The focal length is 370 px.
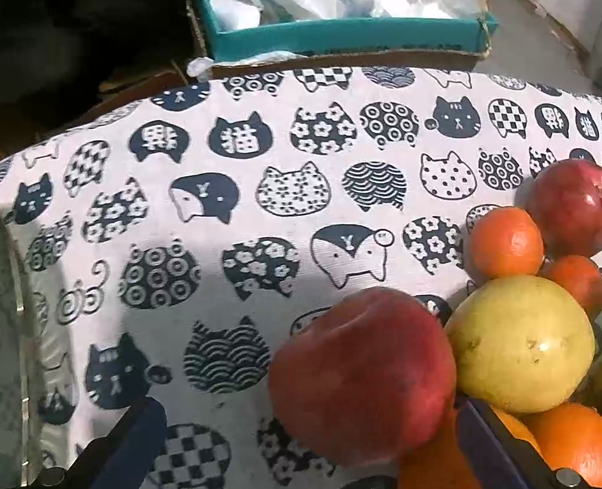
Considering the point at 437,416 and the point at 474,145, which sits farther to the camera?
the point at 474,145

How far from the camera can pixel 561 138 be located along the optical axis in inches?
9.71

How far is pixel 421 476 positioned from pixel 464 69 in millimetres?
485

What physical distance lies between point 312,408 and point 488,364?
3.22 inches

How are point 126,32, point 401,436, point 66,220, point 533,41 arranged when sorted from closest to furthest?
1. point 401,436
2. point 66,220
3. point 126,32
4. point 533,41

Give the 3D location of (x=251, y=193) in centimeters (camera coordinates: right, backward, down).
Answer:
(-2.8, -20.3, -2.9)

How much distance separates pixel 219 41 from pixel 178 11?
22.5 cm

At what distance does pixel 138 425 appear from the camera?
88 millimetres

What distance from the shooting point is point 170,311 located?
161 mm

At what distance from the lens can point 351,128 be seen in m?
0.22

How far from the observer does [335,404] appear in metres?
0.10

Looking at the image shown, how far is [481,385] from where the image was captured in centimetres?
13.8

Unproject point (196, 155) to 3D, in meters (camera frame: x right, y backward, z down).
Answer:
(-0.062, -0.206, -0.054)

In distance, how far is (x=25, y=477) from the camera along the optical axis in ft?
0.30

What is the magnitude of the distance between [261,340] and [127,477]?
0.10 m

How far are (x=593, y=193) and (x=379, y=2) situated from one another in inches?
12.79

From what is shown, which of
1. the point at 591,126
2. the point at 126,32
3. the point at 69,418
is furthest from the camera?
the point at 126,32

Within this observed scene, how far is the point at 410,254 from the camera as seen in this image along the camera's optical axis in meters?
0.20

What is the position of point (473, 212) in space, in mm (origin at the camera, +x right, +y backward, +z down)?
(111, -219, -24)

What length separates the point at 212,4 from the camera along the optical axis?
39.3cm

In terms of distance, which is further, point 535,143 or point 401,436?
point 535,143

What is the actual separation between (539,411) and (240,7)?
484 millimetres

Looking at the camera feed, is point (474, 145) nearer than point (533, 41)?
Yes
